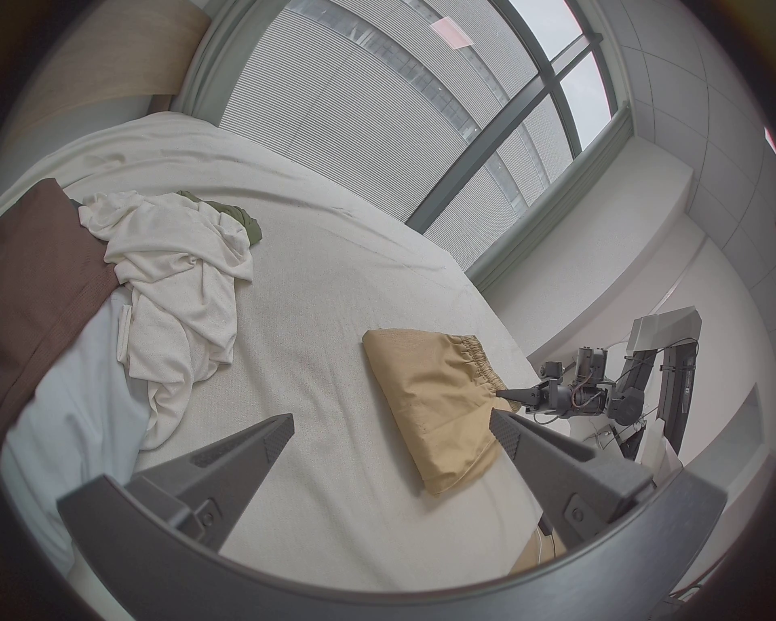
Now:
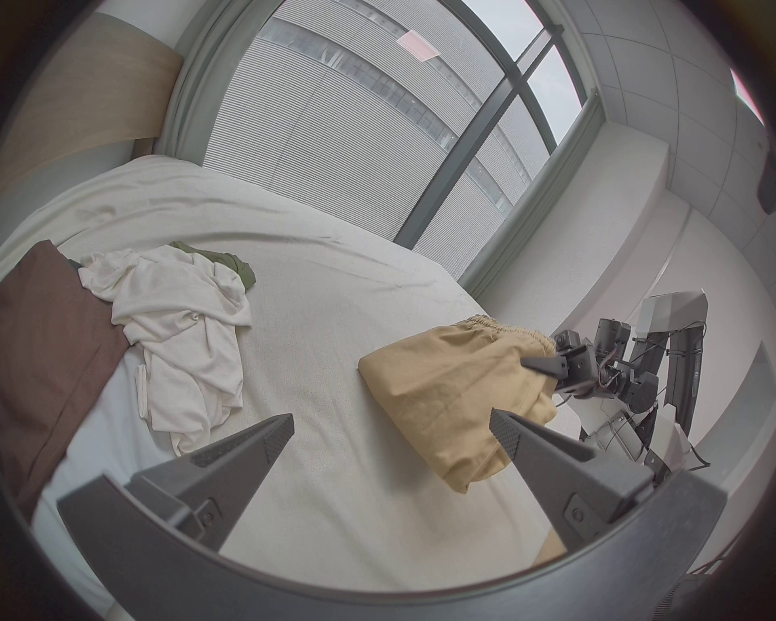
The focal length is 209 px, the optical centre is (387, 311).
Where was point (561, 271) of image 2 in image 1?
[570, 276]
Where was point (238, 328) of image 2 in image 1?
[237, 280]
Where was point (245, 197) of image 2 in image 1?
[259, 159]
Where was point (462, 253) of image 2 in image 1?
[473, 244]
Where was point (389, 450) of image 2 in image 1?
[384, 429]
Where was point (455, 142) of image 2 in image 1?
[478, 134]
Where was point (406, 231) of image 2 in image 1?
[419, 216]
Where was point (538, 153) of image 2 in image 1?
[561, 157]
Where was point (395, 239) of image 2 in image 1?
[407, 222]
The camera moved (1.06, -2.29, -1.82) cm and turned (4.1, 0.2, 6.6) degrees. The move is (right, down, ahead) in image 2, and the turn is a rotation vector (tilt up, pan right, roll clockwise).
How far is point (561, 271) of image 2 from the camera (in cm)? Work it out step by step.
Match in image 1: (570, 276)
Lens distortion: too large to triangulate
Estimated depth ≈ 152.3 cm
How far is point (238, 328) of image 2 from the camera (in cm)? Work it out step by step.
Match in image 1: (237, 280)
Lens distortion: too large to triangulate
Estimated depth ≈ 25.4 cm
